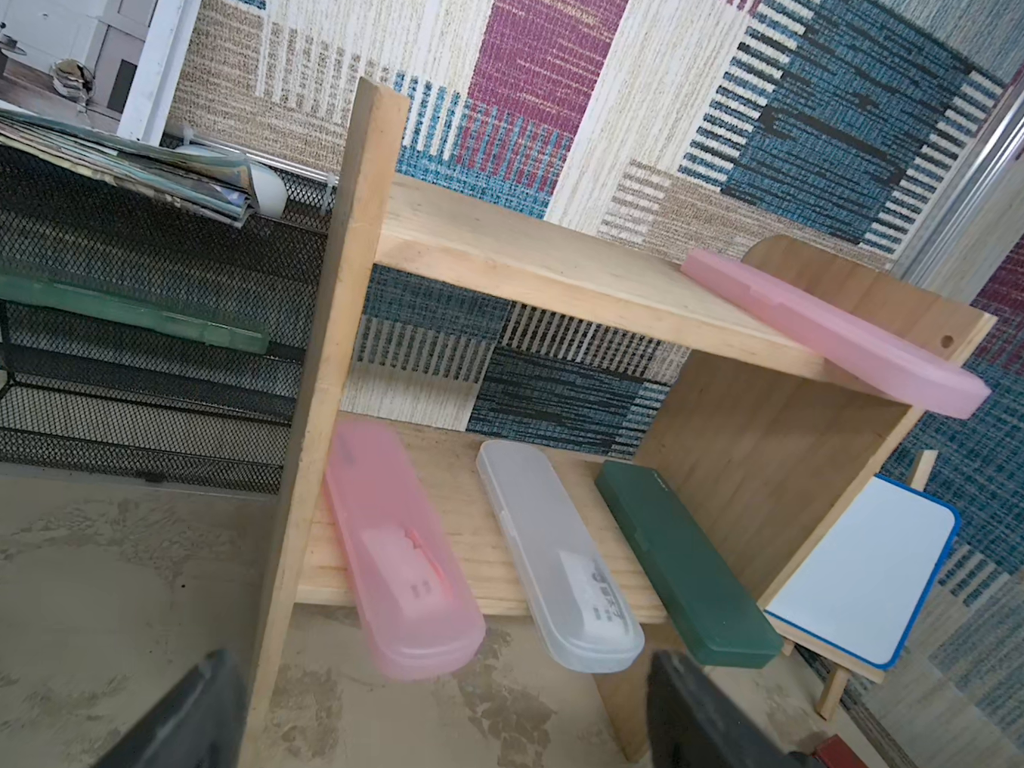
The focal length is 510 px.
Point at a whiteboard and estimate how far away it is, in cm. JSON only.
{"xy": [854, 595], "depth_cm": 62.7}
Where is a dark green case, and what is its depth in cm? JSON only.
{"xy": [723, 626], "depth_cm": 37.7}
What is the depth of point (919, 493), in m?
0.626
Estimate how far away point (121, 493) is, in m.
0.608
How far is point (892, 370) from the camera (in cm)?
27.2
